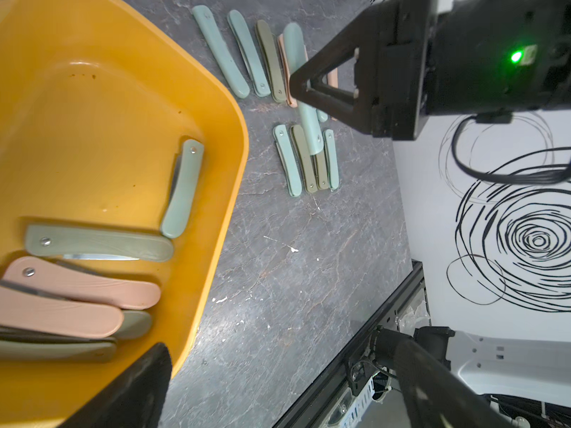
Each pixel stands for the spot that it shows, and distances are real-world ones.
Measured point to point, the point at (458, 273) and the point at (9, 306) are 78.3cm apart.
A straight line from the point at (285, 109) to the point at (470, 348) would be 42.5cm long.
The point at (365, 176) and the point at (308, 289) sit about 26.2cm from each other.
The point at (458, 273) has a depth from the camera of 61.9cm.
